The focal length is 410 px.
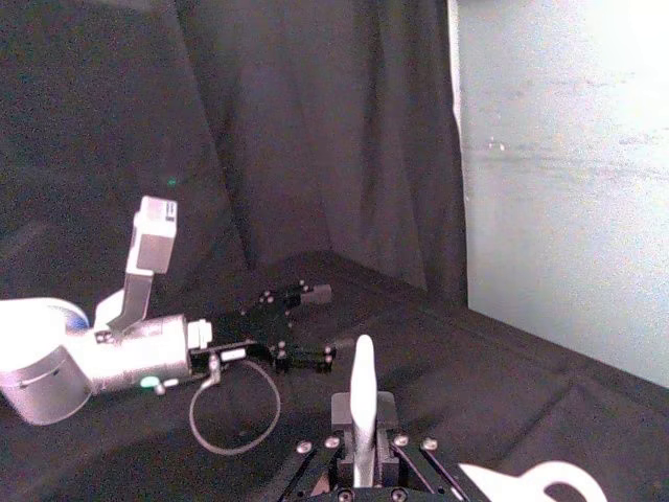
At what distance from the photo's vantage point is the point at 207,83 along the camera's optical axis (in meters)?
0.73

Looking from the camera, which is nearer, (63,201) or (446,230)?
(63,201)

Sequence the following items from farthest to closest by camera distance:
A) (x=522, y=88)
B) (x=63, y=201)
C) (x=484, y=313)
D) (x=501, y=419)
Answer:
1. (x=484, y=313)
2. (x=522, y=88)
3. (x=63, y=201)
4. (x=501, y=419)

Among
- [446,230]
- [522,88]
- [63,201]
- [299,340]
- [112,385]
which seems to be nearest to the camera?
[112,385]

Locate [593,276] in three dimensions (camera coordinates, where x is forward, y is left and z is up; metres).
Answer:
(0.746, -0.474, -0.046)

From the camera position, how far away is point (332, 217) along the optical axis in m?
0.93

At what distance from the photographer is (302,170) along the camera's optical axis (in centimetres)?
86.6

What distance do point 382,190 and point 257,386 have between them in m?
0.55

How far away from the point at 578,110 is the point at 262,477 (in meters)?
0.72

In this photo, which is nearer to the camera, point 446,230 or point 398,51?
point 398,51

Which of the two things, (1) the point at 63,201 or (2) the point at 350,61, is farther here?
(2) the point at 350,61

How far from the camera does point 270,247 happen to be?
2.950ft

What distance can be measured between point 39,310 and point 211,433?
21.6 centimetres

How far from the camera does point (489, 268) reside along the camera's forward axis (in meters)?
0.94

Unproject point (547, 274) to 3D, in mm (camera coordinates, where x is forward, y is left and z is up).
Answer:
(821, -428, -46)

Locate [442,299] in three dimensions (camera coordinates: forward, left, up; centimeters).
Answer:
(64.6, -17.1, -7.5)

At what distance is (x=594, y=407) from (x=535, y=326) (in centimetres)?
51.5

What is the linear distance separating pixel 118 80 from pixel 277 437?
0.61m

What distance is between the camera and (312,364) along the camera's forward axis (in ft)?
1.23

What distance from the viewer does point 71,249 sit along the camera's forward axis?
0.72m

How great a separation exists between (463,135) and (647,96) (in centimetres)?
34.0

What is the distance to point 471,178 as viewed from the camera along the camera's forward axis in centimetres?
90.2

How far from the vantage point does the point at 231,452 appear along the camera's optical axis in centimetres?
40.0
